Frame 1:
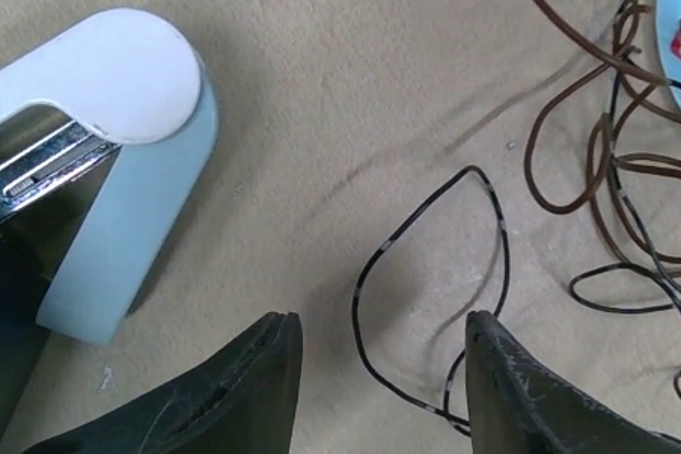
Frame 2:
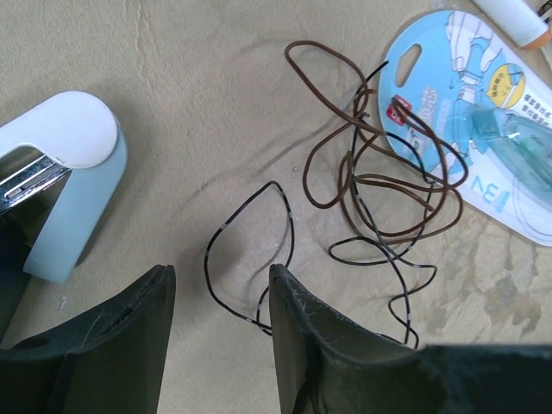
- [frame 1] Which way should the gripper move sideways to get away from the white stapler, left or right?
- right
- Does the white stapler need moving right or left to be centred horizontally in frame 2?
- right
